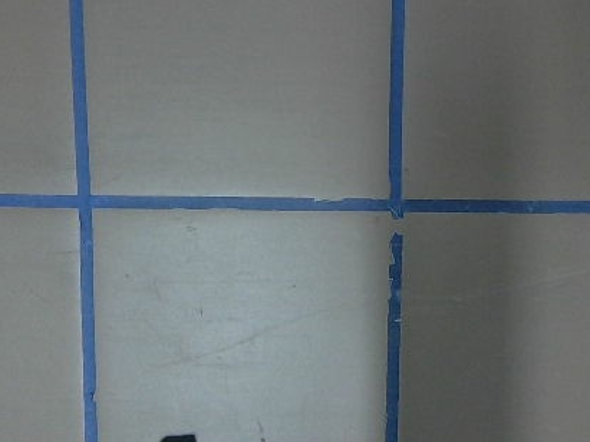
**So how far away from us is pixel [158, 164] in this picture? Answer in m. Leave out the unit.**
0.515

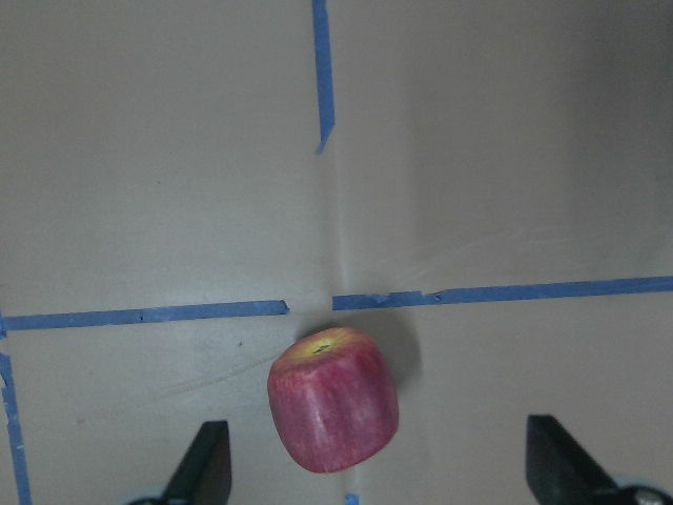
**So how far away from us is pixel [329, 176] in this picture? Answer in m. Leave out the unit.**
0.315

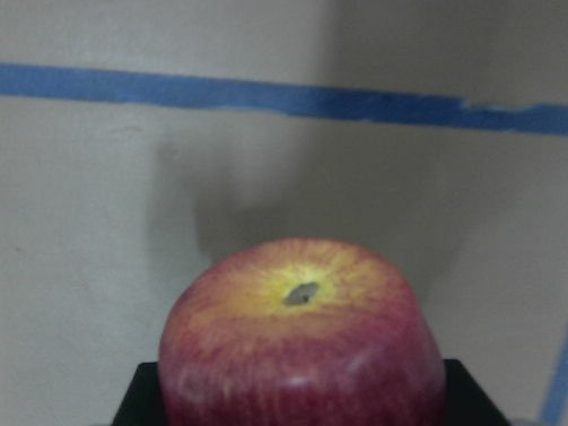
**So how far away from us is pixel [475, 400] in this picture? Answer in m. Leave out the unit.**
0.128

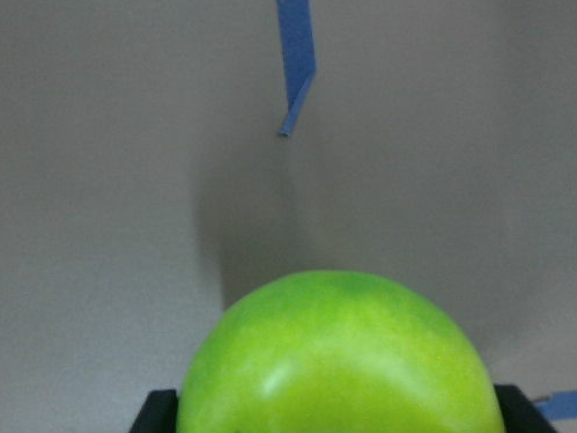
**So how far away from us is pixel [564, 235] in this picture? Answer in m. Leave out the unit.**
0.169

